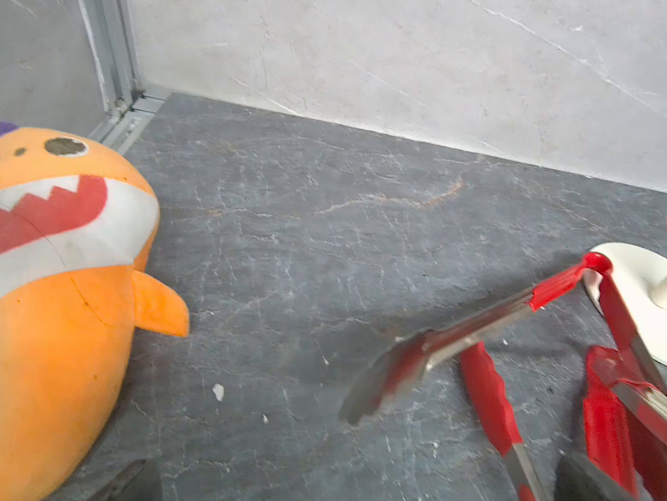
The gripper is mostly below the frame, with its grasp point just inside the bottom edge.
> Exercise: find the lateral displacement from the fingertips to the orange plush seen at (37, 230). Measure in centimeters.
16.5 centimeters left, approximately.
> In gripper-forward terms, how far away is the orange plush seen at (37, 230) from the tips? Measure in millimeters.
The orange plush seen at (37, 230) is 131 millimeters ahead.
